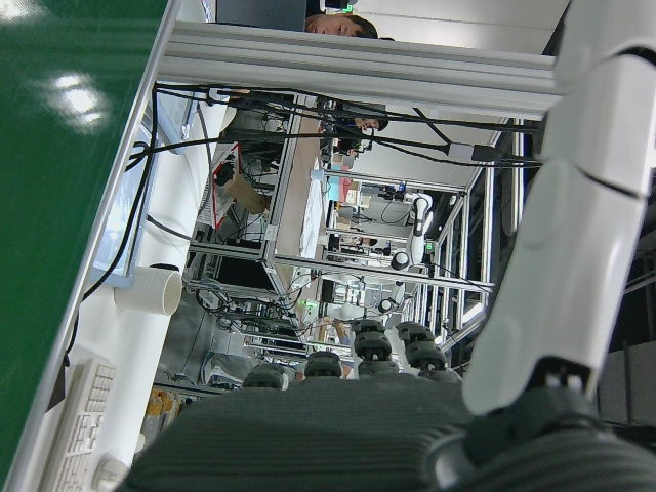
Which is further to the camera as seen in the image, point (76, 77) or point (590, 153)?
point (76, 77)

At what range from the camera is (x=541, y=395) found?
0.077 metres

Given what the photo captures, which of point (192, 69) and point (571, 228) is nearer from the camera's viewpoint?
point (571, 228)

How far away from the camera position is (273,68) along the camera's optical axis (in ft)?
1.615

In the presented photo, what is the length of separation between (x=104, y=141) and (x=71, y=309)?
0.099 meters

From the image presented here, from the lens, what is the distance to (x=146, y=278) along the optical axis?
862mm

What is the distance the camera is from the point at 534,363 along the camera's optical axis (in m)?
0.078

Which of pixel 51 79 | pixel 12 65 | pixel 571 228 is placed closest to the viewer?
pixel 571 228

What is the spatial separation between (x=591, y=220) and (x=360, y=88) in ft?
1.455

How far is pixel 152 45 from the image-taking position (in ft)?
1.069

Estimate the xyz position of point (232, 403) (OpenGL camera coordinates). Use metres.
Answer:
(-0.021, -0.033, -0.102)

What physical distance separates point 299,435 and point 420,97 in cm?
44.9

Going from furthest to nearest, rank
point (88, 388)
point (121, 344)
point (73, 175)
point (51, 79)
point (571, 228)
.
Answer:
point (121, 344), point (88, 388), point (73, 175), point (51, 79), point (571, 228)

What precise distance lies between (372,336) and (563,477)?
144 mm

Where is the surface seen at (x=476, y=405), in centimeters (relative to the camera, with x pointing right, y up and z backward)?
(2.7, -2.9, -8.8)

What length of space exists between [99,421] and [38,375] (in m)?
0.672

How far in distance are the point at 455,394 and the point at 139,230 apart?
2.771 ft

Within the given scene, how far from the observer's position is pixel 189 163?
112.2 centimetres

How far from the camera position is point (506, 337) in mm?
83

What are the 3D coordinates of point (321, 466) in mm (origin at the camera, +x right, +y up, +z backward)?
(-1, -38, -84)

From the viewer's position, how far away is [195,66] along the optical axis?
0.500m

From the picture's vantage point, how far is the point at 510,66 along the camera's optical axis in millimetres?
482

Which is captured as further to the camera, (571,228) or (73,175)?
(73,175)
